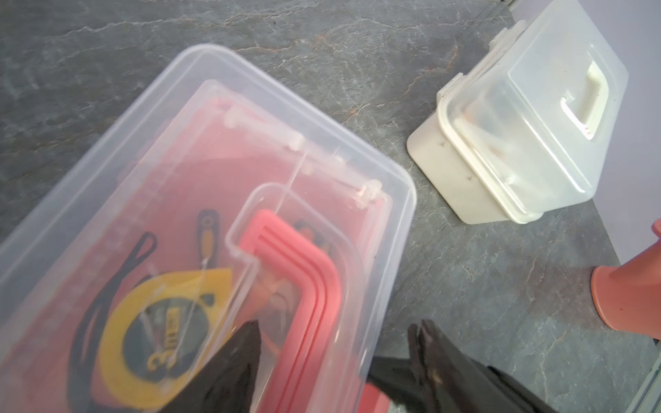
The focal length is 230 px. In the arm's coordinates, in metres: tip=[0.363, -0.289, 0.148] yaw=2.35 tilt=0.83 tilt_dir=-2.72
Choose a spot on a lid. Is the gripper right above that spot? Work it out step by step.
Lid: pixel (533, 116)
Where the gripper would land: (281, 304)
Gap right in the image: about 0.180 m
Gap up in the image: about 0.143 m
Image right, in the arm's axes = (cos(yaw), sin(yaw)) = (cos(2.35), sin(2.35)) = (-0.703, 0.711)
Image up, in the arm's axes = (-sin(yaw), cos(yaw)) = (-0.711, -0.703)
Move = gap right * image right + gap up * image up = 0.180 * (-0.703, 0.711) + 0.143 * (-0.711, -0.703) = (-0.228, 0.027) m
Goal = tip + move = (0.363, -0.289) + (-0.228, 0.027) = (0.135, -0.262) m
Length of the move = sqrt((-0.228)^2 + 0.027^2) = 0.230 m
Lined up (within 0.02 m)? 0.230 >= 0.02, so no
